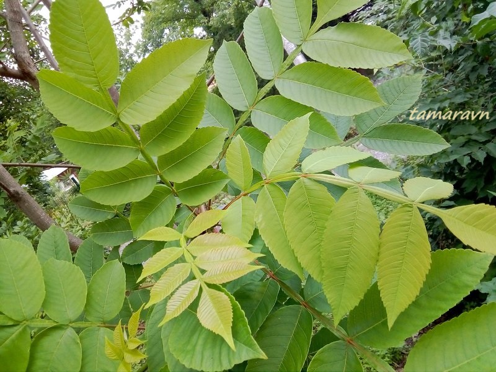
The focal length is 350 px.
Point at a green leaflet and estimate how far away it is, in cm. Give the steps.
Location: (349, 250)
Edge pixels: (336, 323), (357, 187)
Size in the image = sqrt((357 - 336)^2 + (323 - 187)^2) = 138 px
Physical size ≈ 8.0 cm
Depth = focal length * physical size / size in the image = 350 * 8.0 / 138 = 20.3 cm
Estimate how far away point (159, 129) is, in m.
0.272
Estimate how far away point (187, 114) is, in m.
0.266
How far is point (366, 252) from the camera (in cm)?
20.3
